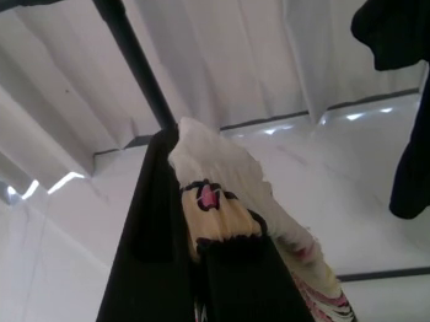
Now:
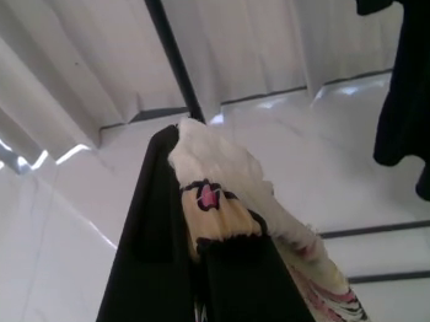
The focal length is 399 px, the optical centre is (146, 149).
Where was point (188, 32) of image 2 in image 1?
[183, 58]
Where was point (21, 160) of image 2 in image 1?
[10, 189]
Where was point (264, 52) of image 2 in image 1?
[264, 76]
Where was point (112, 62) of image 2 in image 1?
[103, 88]
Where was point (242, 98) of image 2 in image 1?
[242, 124]
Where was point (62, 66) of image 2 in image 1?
[50, 94]
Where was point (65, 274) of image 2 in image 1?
[57, 315]
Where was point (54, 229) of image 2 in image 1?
[46, 264]
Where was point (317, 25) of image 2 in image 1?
[320, 49]
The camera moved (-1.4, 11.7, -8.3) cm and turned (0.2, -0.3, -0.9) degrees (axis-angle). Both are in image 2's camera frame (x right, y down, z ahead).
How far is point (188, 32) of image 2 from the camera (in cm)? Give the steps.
Match in image 1: (183, 58)
Lens distortion: small
With the camera's turn undone = (183, 58) rotated by (-0.2, 0.3, 0.9) degrees = (186, 60)
Parallax in y = 60 − 32 = 28 px
Pixels from centre = 60 − 149 = -89 px
Depth = (focal length × move down − pixels from centre × move ahead) / parallax = (399 × 11.7 − (-89) × (-8.3)) / 28 = (4668.3 − 738.7) / 28 = 3929.6 / 28 = 140.3 cm
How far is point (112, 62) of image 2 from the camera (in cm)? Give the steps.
Match in image 1: (103, 88)
Lens distortion: small
With the camera's turn undone = (103, 88) rotated by (-0.2, 0.3, 0.9) degrees = (106, 89)
Parallax in y = 89 − 62 = 27 px
Pixels from centre = 89 − 149 = -60 px
Depth = (focal length × move down − pixels from centre × move ahead) / parallax = (399 × 11.7 − (-60) × (-8.3)) / 27 = (4668.3 − 498) / 27 = 4170.3 / 27 = 154.5 cm
